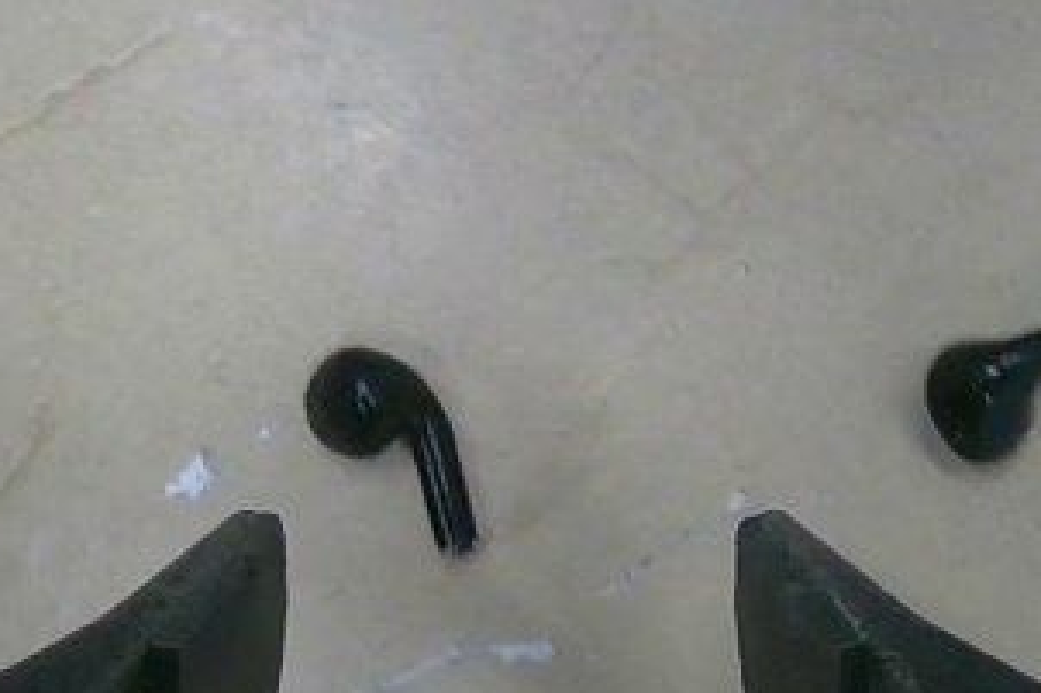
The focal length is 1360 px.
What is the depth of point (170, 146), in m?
0.195
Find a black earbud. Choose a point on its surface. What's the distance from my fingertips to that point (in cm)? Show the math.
Where the fingertips would meet: at (508, 541), depth ≈ 15.0 cm
Black earbud: at (370, 398), depth ≈ 18.3 cm
Ahead = object depth − fingertip depth = 18.3 − 15.0 = 3.3 cm
Right of the fingertips ≈ -1.9 cm
Down from the fingertips ≈ -1.6 cm
Total distance = √(ahead² + right² + down²) = √(3.3² + (-1.9)² + (-1.6)²) = 4.1 cm
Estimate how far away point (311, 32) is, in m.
0.193
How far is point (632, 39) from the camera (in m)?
0.188
